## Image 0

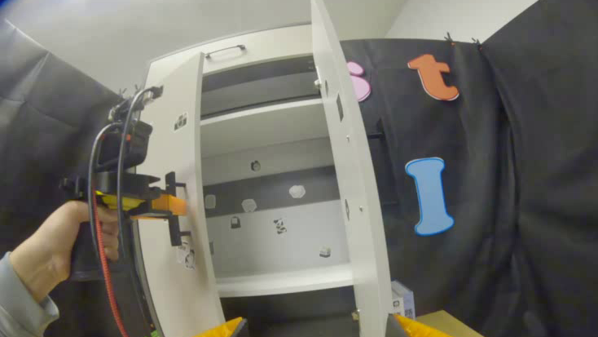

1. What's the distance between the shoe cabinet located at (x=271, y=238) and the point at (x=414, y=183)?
21 in
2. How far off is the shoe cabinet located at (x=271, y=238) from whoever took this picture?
32 in
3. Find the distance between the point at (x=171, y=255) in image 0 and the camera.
18 in
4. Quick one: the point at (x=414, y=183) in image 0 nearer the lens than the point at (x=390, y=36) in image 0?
yes
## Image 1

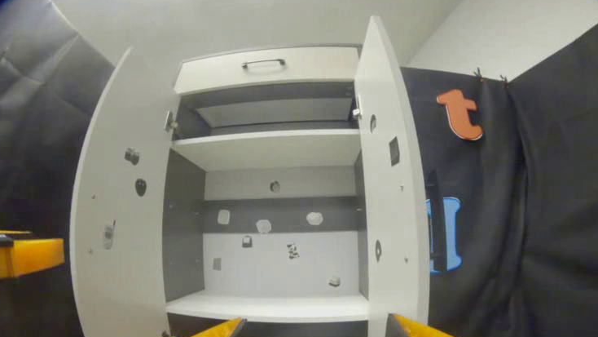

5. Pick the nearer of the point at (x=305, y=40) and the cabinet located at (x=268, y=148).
the cabinet located at (x=268, y=148)
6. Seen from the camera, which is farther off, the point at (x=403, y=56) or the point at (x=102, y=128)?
the point at (x=403, y=56)
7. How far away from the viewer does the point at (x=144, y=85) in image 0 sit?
26 in
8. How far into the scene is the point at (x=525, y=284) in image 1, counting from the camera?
26 in
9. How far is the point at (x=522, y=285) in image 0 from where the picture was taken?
27 in
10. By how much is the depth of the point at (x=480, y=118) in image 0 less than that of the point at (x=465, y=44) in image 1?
23 in
